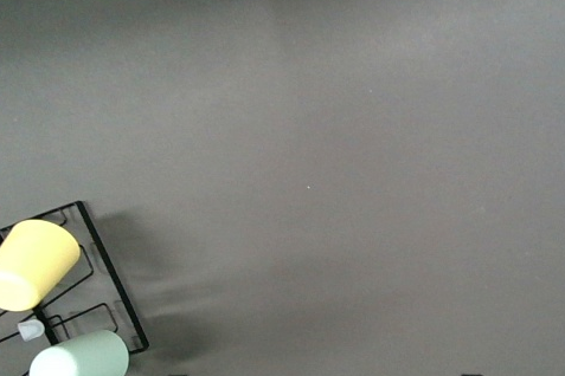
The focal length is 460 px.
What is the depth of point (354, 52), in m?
0.544
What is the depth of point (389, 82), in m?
0.551
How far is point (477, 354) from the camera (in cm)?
64.1
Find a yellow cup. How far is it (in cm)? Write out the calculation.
Pixel: (37, 254)
Edges: (2, 243), (51, 287)
Apparent size = √((51 - 2)² + (287 - 243)²) = 66 px
Real size ≈ 7.0 cm
Depth = focal length × real size / apparent size = 460 × 7.0 / 66 = 48.8 cm
